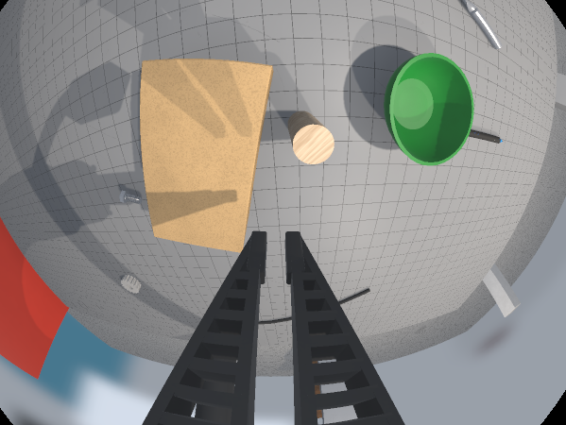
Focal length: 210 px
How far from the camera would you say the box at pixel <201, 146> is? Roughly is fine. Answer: Roughly 11 cm
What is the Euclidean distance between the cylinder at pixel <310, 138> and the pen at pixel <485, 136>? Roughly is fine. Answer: Roughly 22 cm
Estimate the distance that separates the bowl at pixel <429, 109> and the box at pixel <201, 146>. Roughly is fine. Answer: Roughly 19 cm
